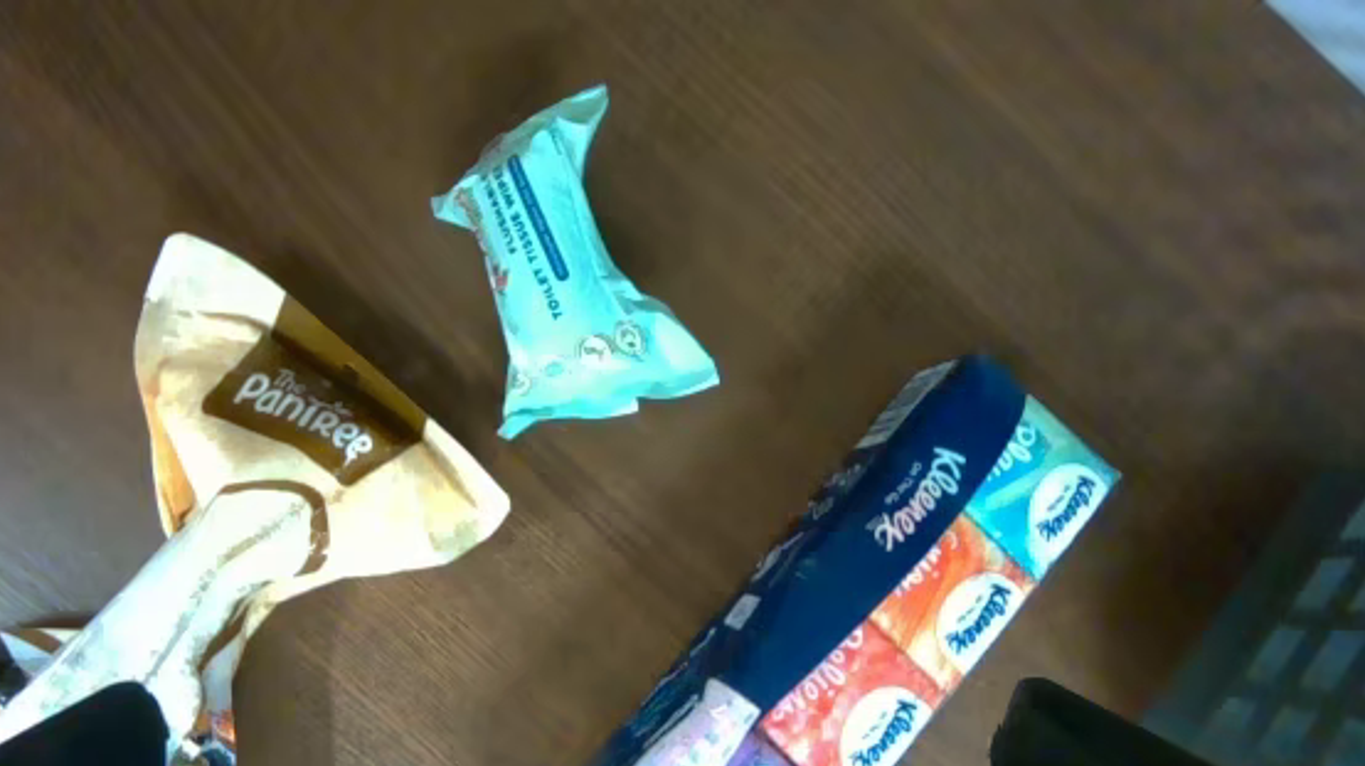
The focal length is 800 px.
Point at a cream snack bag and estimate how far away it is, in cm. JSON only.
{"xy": [279, 469], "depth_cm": 26.5}
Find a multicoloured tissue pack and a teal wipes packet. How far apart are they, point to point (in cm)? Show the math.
Multicoloured tissue pack: at (858, 666), depth ≈ 27.4 cm
Teal wipes packet: at (570, 259), depth ≈ 28.2 cm
Difference in the image plane ≈ 17.3 cm
Depth difference = 28.2 - 27.4 = 0.8 cm
Straight-line distance = sqrt(difference in the image plane^2 + depth difference^2) = sqrt(17.3^2 + 0.8^2) = 17.3 cm
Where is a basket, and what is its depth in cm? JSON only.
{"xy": [1302, 666], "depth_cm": 32.9}
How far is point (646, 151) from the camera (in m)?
0.345
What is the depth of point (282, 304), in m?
0.297
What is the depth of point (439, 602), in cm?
31.4
